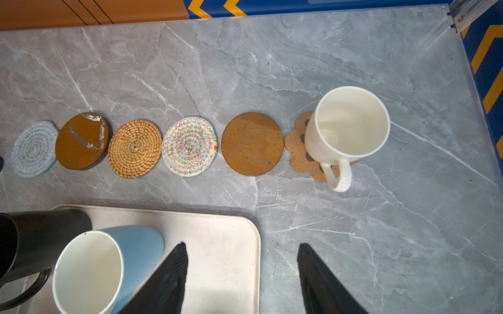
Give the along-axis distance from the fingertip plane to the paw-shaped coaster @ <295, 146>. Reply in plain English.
In the gripper's forward direction, the gap from the tips to the paw-shaped coaster @ <295, 146> measures 0.214 m.
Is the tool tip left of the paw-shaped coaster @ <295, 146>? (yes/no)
yes
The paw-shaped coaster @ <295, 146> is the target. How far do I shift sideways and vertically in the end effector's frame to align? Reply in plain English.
To center the paw-shaped coaster @ <295, 146> on the tool axis, the gripper moves 0.090 m to the right and 0.043 m down.
